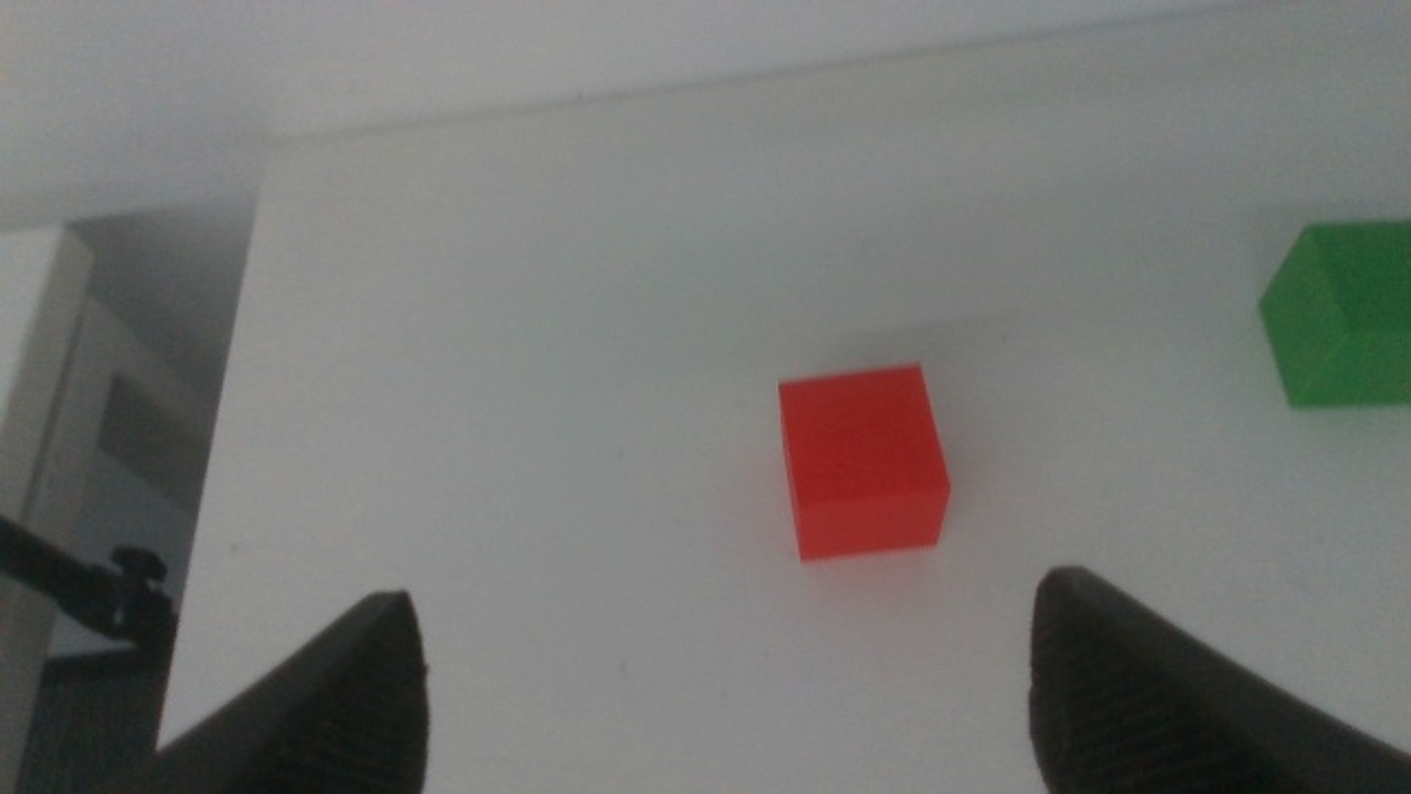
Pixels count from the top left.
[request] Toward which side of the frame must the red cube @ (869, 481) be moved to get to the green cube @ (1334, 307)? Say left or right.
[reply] Right.
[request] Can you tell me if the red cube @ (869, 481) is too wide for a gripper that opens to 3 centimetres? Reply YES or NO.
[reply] YES.
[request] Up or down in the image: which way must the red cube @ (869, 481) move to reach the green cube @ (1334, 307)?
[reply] Up.
